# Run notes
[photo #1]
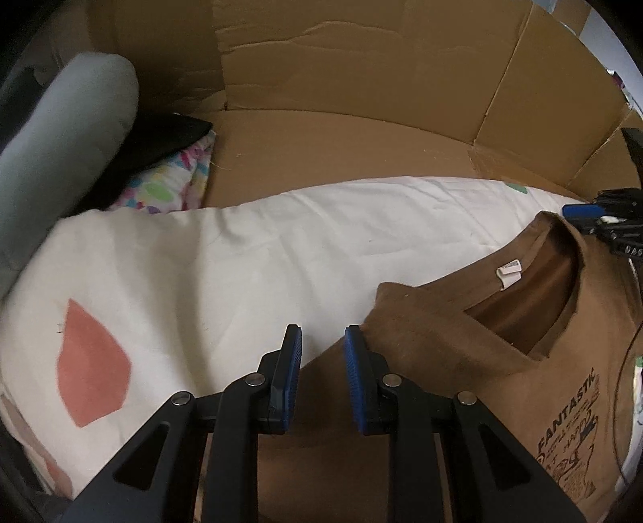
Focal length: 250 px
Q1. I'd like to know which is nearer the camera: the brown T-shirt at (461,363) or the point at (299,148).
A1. the brown T-shirt at (461,363)

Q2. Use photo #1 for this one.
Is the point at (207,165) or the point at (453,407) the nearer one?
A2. the point at (453,407)

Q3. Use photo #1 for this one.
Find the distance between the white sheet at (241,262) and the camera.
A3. around 5.8 inches

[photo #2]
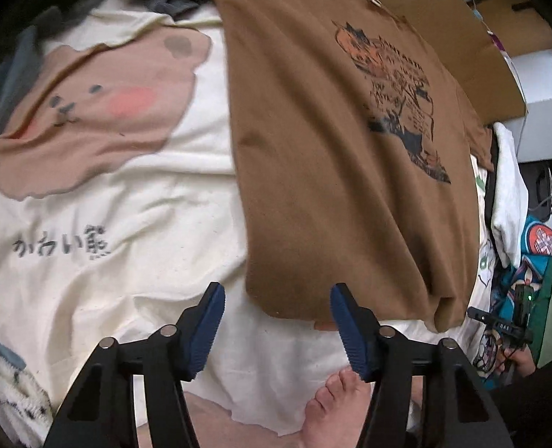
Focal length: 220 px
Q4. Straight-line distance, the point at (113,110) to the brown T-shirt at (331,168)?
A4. around 7.0 inches

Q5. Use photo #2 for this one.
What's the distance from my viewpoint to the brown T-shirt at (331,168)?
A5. around 6.9 inches

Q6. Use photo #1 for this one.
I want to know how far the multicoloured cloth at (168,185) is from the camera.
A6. around 5.7 inches

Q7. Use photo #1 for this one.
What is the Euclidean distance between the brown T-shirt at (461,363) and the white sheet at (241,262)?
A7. around 5.5 inches

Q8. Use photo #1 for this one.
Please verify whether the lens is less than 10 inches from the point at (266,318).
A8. yep

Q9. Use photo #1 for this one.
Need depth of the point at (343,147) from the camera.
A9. around 8.4 inches

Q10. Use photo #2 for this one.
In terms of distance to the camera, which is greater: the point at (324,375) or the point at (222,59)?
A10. the point at (324,375)

